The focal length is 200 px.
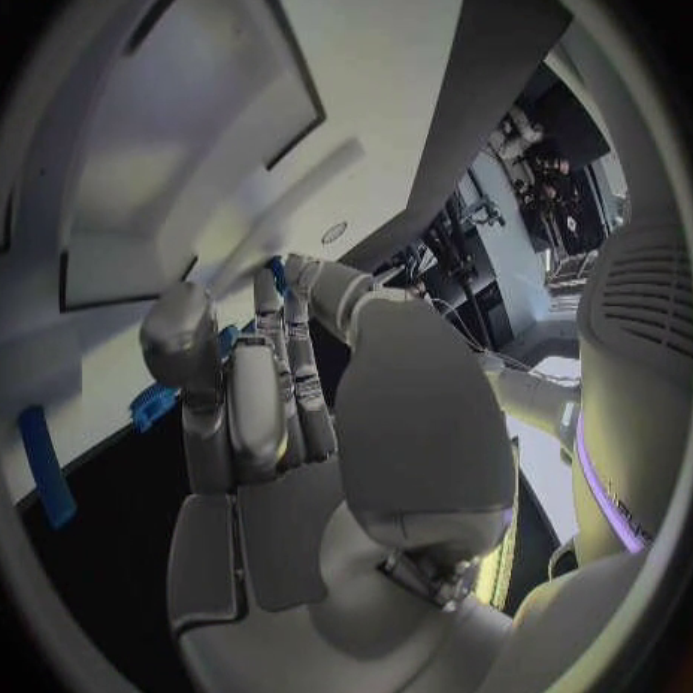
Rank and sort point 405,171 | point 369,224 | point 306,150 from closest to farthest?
point 306,150
point 405,171
point 369,224

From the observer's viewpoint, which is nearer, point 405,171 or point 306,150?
point 306,150

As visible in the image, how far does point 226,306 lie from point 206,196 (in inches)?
4.23

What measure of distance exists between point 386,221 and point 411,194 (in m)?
0.04

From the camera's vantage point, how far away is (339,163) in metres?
0.08

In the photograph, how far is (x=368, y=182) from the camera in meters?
0.12

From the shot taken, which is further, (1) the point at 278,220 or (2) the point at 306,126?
(1) the point at 278,220

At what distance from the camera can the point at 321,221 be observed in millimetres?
120

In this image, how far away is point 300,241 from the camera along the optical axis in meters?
0.12

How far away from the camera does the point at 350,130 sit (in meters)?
0.07

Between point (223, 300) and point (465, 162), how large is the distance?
0.28 m

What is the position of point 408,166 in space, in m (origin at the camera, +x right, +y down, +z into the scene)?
(0.049, -0.111, 0.126)

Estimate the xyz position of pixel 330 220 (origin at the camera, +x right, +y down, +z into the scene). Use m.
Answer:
(-0.010, -0.069, 0.126)

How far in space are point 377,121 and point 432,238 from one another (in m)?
0.59

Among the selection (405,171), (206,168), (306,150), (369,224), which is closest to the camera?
(206,168)

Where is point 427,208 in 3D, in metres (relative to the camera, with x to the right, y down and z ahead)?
(0.142, -0.190, 0.298)

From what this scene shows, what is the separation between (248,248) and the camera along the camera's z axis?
3.59 inches

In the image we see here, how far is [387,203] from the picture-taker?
0.17 metres

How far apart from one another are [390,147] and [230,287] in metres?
0.12

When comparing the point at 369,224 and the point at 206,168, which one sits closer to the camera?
the point at 206,168

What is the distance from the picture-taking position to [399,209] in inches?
8.45

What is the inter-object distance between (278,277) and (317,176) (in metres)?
0.06

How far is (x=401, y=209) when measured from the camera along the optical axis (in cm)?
21.6
